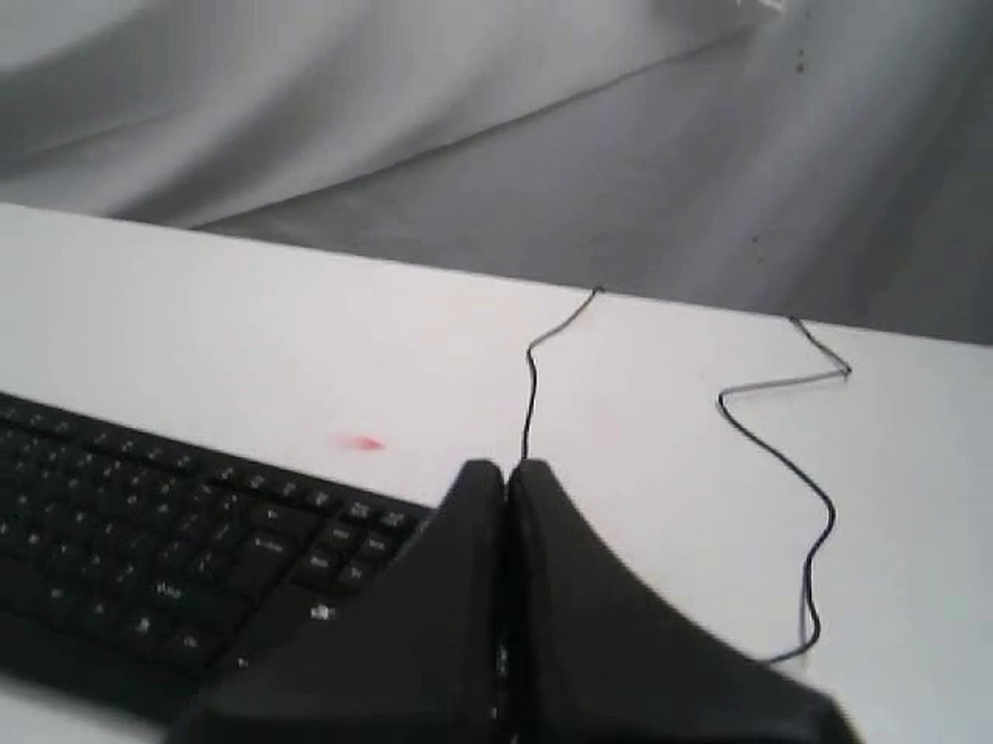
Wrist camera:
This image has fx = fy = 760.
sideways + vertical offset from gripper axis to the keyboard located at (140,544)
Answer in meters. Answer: left 0.167 meters and down 0.144 meters
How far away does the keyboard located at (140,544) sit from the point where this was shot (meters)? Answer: 0.365 meters
